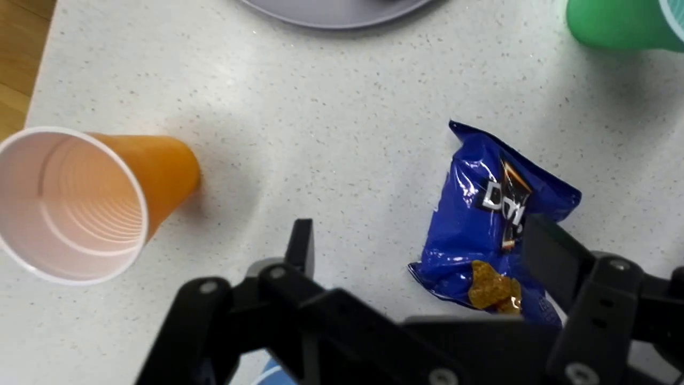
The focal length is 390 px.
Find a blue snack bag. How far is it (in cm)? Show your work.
Position in the image: (499, 189)
Edges: (480, 308), (524, 157)
Apparent size = √((524 − 480)² + (308 − 157)²) = 157 px
True size ≈ 11.7 cm
Distance = focal length × true size / apparent size = 390 × 11.7 / 157 = 29.1 cm
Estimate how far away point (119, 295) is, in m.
0.36
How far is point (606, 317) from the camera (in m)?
0.08
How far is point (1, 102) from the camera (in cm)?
118.4
